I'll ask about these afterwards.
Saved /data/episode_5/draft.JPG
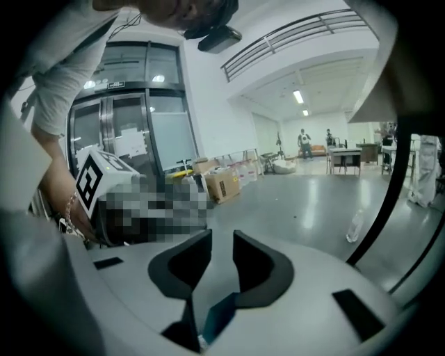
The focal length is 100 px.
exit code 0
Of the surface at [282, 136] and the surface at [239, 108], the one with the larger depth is the surface at [282, 136].
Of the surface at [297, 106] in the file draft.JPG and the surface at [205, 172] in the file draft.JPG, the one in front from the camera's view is the surface at [205, 172] in the file draft.JPG.
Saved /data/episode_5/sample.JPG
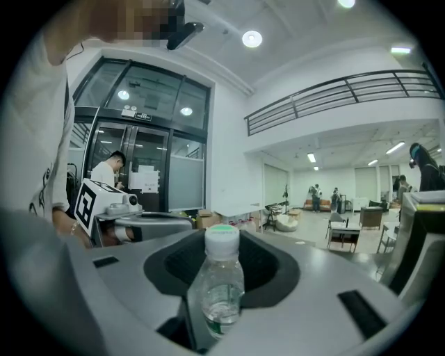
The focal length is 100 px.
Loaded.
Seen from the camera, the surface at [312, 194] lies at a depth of 17.6 ft.
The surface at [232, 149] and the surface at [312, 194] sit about 19.9 ft from each other.
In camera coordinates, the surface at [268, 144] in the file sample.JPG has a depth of 8.6 ft.
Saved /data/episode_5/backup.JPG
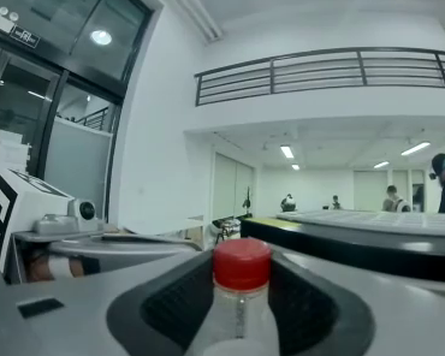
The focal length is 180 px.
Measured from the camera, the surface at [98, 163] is 7.7 ft away.
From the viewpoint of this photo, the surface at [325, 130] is 10.5 ft away.
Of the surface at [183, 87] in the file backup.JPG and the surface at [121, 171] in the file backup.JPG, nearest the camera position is the surface at [121, 171] in the file backup.JPG.
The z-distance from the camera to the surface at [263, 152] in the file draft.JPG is 14.6 ft.
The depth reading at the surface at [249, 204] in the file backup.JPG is 19.4 ft.
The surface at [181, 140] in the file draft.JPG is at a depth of 7.4 ft.
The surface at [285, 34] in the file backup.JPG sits 9.3 ft from the camera.
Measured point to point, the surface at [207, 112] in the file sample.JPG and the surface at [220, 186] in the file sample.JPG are 7.3 ft apart.
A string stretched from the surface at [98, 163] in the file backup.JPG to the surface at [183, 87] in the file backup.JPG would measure 7.0 ft.
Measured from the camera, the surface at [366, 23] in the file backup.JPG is 6.8 ft away.
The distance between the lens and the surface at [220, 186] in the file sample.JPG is 8.6 ft.
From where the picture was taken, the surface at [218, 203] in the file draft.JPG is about 5.4 ft away.
